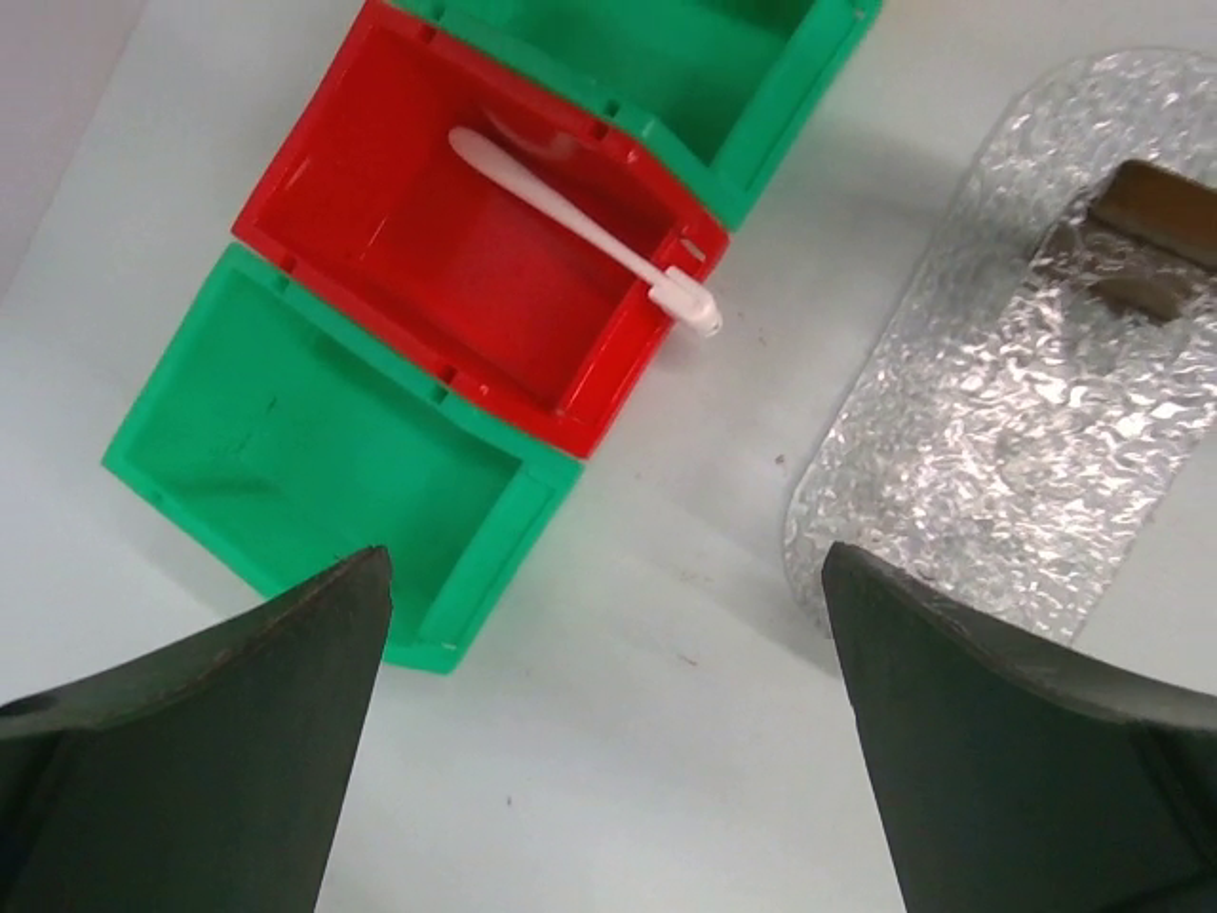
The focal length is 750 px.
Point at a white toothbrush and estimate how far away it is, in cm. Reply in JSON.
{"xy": [580, 219], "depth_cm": 33.0}
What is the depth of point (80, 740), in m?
0.07
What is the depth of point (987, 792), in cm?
8.4
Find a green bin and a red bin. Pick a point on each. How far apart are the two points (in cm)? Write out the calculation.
Green bin: at (286, 438), depth ≈ 40.4 cm
Red bin: at (409, 229), depth ≈ 38.8 cm
Offset across the image ≈ 13.1 cm
Depth offset = 40.4 - 38.8 = 1.6 cm
Total distance = √(offset across the image² + depth offset²) = √(13.1² + 1.6²) = 13.2 cm
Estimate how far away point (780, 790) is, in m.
0.34
